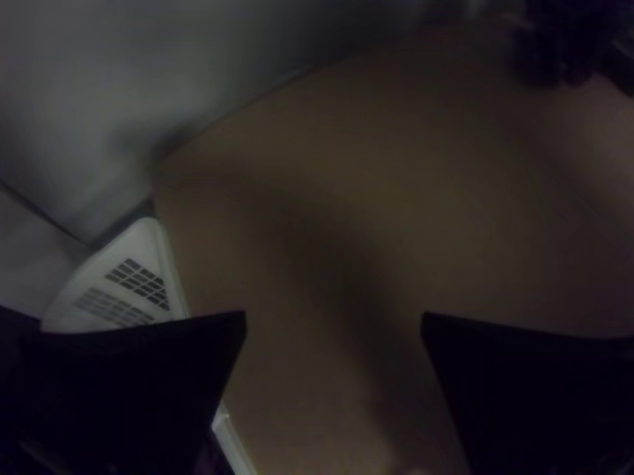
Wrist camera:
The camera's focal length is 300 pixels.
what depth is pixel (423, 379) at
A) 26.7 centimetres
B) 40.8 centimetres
A
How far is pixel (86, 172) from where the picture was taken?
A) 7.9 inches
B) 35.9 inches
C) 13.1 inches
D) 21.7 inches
D
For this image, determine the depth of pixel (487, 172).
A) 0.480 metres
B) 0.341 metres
B
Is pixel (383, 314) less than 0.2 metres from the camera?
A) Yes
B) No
B
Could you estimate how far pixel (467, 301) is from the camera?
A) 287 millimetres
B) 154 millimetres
A
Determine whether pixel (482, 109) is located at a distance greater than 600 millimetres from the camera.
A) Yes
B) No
B
